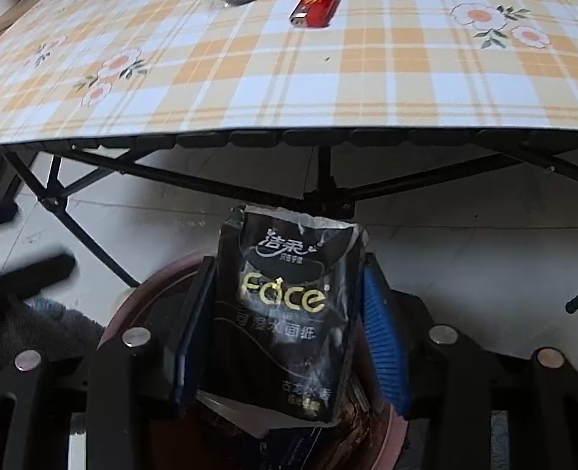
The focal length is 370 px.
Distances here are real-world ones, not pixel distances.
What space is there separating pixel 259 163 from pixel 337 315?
0.737 m

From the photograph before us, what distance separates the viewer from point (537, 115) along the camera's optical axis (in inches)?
5.63

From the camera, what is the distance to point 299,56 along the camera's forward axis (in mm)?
200

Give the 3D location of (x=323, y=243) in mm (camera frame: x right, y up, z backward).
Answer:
(11, -3, -118)

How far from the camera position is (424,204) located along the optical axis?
69.9 cm

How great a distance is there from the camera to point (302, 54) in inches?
7.87

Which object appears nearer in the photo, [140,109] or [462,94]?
[462,94]

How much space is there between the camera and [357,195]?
357mm

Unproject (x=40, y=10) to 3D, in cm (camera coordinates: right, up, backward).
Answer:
(-45.6, 38.4, -47.3)

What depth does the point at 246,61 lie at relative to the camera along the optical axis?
0.208m

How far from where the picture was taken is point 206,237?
0.768 metres

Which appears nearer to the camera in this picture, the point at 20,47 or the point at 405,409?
the point at 405,409

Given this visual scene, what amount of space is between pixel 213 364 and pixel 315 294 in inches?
1.49

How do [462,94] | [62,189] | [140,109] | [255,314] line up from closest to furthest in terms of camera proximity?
[255,314] < [462,94] < [140,109] < [62,189]

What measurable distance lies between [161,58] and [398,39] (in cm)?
16.5

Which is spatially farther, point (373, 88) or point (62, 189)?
point (62, 189)

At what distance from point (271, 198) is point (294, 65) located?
0.613ft

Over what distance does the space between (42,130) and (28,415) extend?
0.786 ft

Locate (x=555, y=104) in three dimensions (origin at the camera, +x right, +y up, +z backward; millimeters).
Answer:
(134, 59, -144)

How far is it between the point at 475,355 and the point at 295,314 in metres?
0.055

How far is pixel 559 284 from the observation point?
1.793 ft

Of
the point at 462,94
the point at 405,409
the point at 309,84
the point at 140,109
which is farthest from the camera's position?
the point at 140,109

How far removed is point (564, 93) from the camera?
0.146m
